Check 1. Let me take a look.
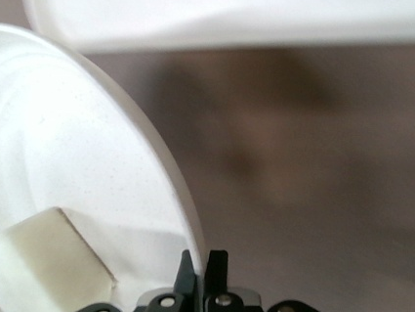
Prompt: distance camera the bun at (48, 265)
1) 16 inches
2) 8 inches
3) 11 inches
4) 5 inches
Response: 2

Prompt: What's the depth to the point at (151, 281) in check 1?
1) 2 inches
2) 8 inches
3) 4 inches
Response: 2

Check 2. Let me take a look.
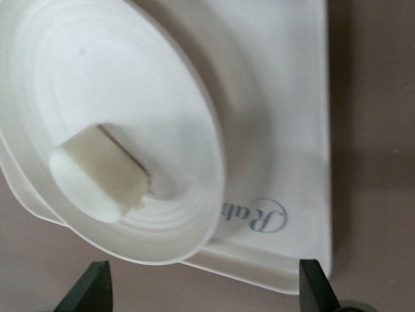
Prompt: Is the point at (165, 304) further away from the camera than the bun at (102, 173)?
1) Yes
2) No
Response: 1

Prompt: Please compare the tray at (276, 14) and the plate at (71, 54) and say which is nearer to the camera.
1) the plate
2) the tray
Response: 2

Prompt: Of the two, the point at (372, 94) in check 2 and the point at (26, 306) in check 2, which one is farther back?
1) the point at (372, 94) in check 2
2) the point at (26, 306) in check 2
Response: 2

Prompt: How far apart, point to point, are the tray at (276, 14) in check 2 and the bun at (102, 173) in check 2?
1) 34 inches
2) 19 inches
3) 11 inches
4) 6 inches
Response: 4

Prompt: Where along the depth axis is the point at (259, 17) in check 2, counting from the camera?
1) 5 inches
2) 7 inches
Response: 2

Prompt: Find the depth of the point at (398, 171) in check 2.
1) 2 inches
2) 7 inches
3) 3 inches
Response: 2

